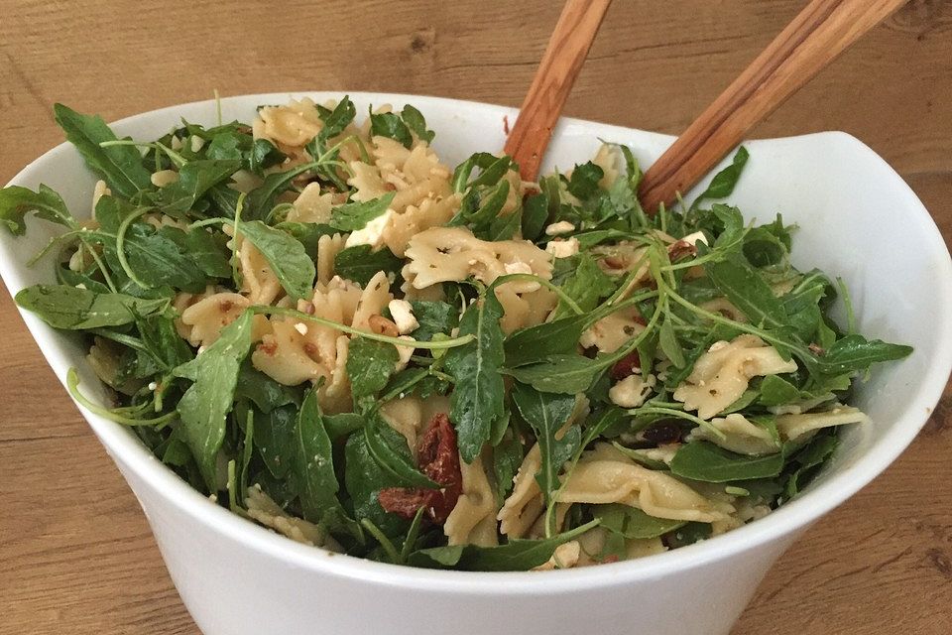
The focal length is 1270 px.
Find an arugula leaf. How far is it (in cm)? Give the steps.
Position in the image: (496, 555)
Edges: (407, 563), (597, 523)
Size in pixels = √((597 - 407)² + (563 - 523)²) = 194 px
Real size ≈ 5.4 cm
Depth = focal length × real size / size in pixels = 1270 × 5.4 / 194 = 35.4 cm
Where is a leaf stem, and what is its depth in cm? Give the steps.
Position in the image: (107, 411)
Edges: (66, 388), (163, 425)
Size in pixels = √((163 - 66)² + (425 - 388)²) = 104 px
Real size ≈ 2.9 cm
Depth = focal length × real size / size in pixels = 1270 × 2.9 / 104 = 35.4 cm
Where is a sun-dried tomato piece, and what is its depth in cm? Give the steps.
Position in the image: (435, 469)
Edges: (412, 517), (448, 417)
Size in pixels = √((448 - 412)² + (517 - 417)²) = 106 px
Real size ≈ 3.2 cm
Depth = focal length × real size / size in pixels = 1270 × 3.2 / 106 = 38.3 cm
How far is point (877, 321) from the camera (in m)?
0.430
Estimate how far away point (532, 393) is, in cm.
38.0
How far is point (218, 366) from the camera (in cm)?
36.5
